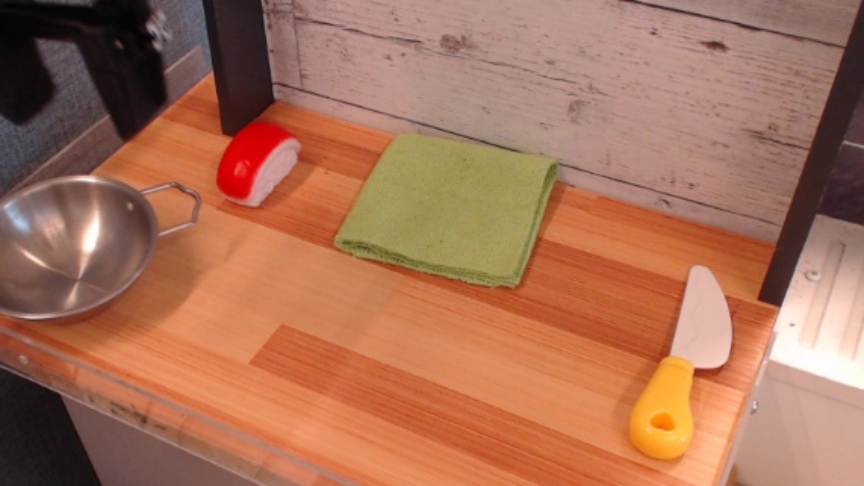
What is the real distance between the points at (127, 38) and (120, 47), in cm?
0.4
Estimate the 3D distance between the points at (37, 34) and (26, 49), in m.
0.032
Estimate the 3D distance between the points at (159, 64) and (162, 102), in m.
0.018
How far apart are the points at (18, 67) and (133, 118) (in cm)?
6.4
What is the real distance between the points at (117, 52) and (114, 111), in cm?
2.7
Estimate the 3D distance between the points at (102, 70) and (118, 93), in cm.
1.0
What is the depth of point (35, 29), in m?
0.342
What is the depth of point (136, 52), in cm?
33.4
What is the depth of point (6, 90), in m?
0.366
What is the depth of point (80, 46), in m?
0.325
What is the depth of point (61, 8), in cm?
34.0
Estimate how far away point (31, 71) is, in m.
0.376
